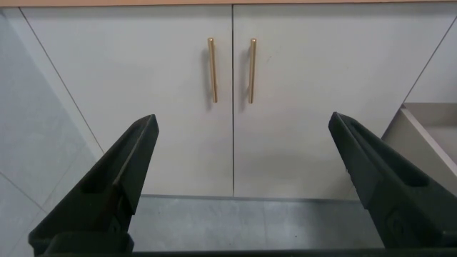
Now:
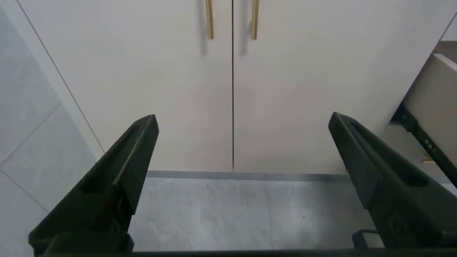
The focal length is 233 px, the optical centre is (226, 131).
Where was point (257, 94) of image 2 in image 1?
[254, 138]
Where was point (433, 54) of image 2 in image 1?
[401, 109]
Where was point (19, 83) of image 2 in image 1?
[55, 136]
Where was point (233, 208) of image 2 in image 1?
[233, 227]
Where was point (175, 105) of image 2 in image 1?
[183, 146]
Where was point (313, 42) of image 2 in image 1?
[301, 102]
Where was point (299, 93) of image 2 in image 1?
[290, 138]
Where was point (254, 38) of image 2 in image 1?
[251, 102]
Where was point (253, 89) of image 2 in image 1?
[251, 135]
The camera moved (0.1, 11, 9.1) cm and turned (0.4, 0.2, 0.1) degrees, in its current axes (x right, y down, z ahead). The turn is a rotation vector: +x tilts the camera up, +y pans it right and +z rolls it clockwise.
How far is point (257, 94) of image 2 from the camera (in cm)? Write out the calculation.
In image 1: (254, 138)
Lens distortion: small
Without the rotation = (254, 138) rotated by (-0.4, -0.2, -0.1) degrees = (253, 140)
Disparity in y = 140 − 94 = 46 px
Pixels from centre = 140 − 131 = 9 px
Depth = (focal length × move down − pixels from centre × move ahead) / disparity = (233 × 11 − 9 × 9.1) / 46 = (2563 − 81.9) / 46 = 2481.1 / 46 = 53.9 cm
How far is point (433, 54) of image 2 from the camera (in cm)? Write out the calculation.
In image 1: (401, 109)
Lens distortion: small
Without the rotation = (401, 109) rotated by (-0.4, -0.2, -0.1) degrees = (400, 110)
Disparity in y = 110 − 54 = 56 px
Pixels from centre = 110 − 131 = -21 px
Depth = (focal length × move down − pixels from centre × move ahead) / disparity = (233 × 11 − (-21) × 9.1) / 56 = (2563 − (-191.1)) / 56 = 2754.1 / 56 = 49.2 cm
